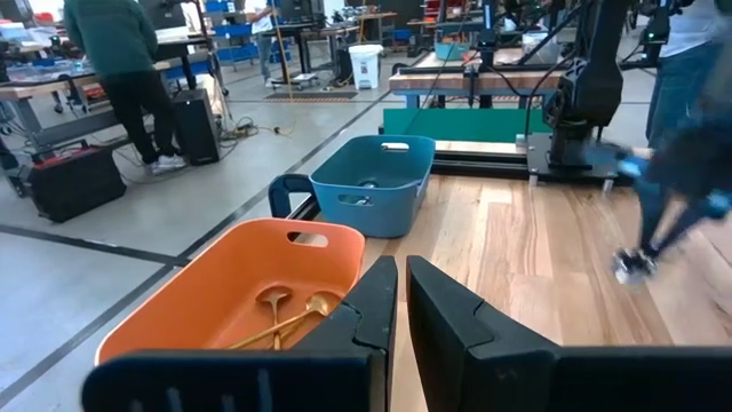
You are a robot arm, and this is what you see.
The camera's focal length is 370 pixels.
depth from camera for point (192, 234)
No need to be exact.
about 7 ft
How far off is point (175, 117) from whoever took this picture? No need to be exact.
about 10 ft
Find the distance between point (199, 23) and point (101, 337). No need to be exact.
about 12 ft
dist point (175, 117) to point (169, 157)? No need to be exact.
about 1 ft
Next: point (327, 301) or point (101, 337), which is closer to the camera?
point (327, 301)
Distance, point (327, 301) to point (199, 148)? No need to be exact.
about 11 ft
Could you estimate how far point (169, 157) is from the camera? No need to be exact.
about 11 ft
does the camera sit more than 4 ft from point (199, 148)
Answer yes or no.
yes
